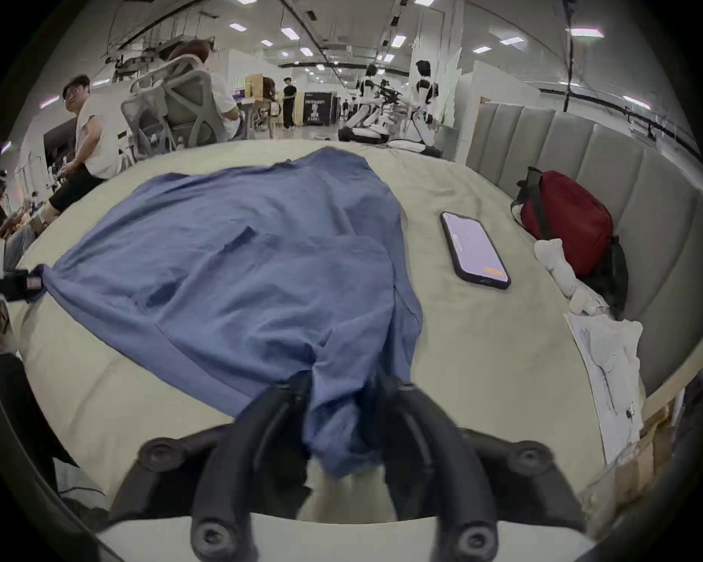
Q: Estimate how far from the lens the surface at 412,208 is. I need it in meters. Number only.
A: 0.336
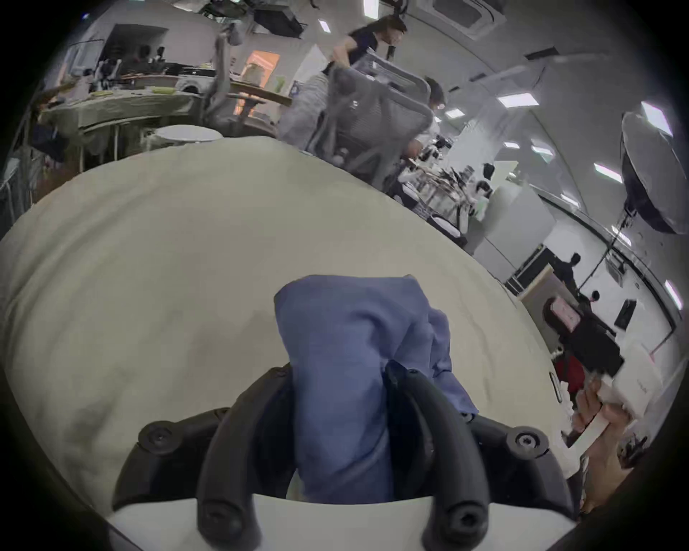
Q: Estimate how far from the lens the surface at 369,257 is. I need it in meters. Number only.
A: 0.359
